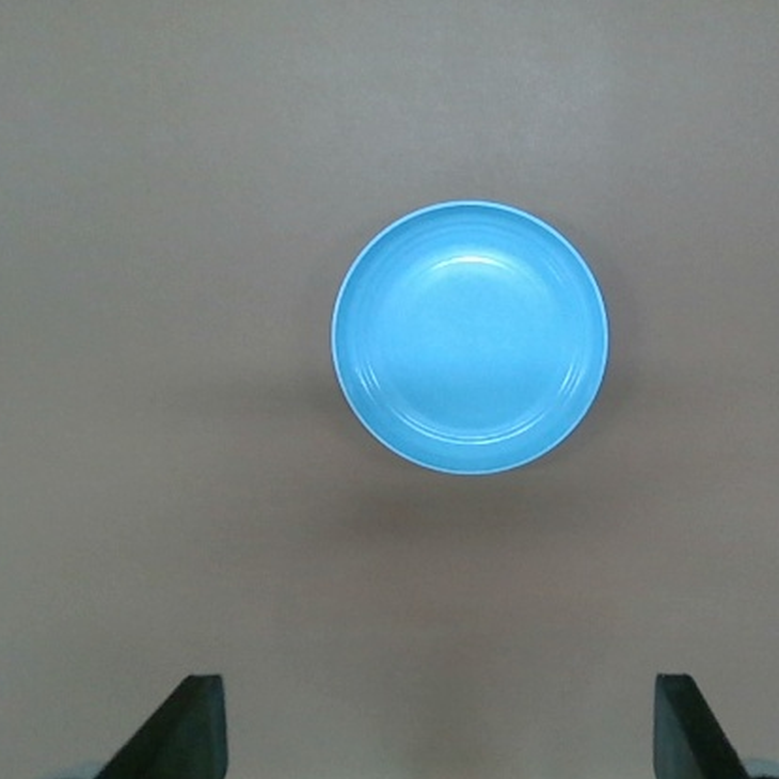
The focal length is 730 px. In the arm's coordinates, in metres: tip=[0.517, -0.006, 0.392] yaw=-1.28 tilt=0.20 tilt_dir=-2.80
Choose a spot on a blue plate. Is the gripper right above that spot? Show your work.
Blue plate: at (471, 320)
Spot straight below the gripper: (466, 346)
Error right in the image ≈ 0.005 m
Error up in the image ≈ 0.019 m
Image right, in the arm's axes = (cos(yaw), sin(yaw)) = (cos(-1.28), sin(-1.28)) = (0.287, -0.958)
Image up, in the arm's axes = (-sin(yaw), cos(yaw)) = (0.958, 0.287)
Move = error right × image right + error up × image up = 0.005 × (0.287, -0.958) + 0.019 × (0.958, 0.287) = (0.020, 0.001) m
New position = tip + move = (0.517, -0.006) + (0.020, 0.001) = (0.537, -0.005) m
Length of the move = √(0.020² + 0.001²) = 0.02002 m
Lined up (within 0.02 m)? 0.02002 ≥ 0.02, so no
